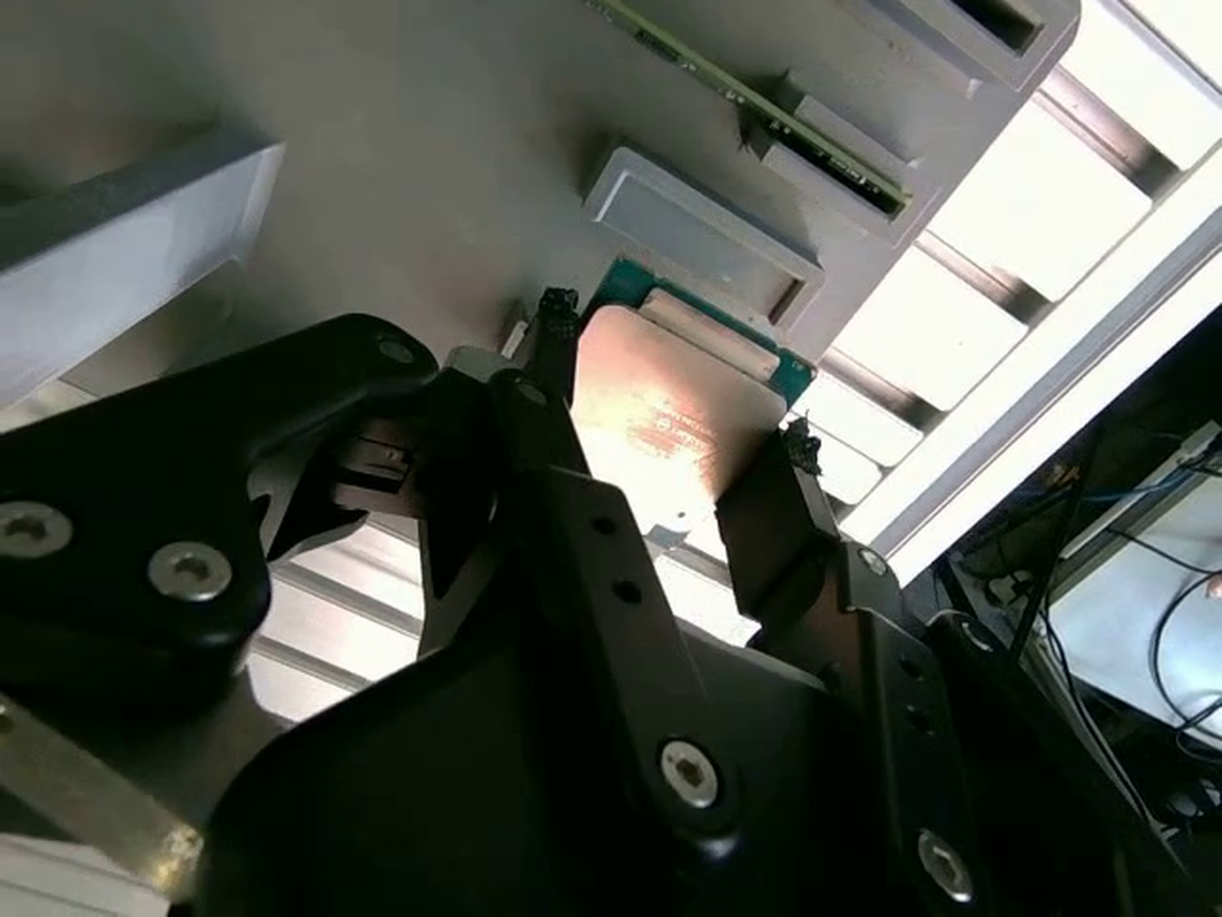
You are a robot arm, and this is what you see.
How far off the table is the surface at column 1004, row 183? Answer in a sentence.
The surface at column 1004, row 183 is 0.0 cm above the table.

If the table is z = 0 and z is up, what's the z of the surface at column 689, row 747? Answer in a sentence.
Measured up from the table, the surface at column 689, row 747 is at 14.8 cm.

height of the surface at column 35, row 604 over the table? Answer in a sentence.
Measured up from the table, the surface at column 35, row 604 is at 14.7 cm.

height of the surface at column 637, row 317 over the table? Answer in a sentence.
The surface at column 637, row 317 is 6.3 cm above the table.

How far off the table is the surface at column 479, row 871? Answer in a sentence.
The surface at column 479, row 871 is 15.8 cm above the table.

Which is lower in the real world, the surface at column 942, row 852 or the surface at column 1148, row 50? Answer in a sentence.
Of the surface at column 942, row 852 and the surface at column 1148, row 50, the surface at column 1148, row 50 is lower.

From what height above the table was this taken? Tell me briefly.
The camera is 18.7 cm above the table.

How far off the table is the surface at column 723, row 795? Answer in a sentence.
The surface at column 723, row 795 is 15.2 cm above the table.

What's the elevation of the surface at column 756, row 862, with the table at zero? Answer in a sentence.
Measured up from the table, the surface at column 756, row 862 is at 15.4 cm.

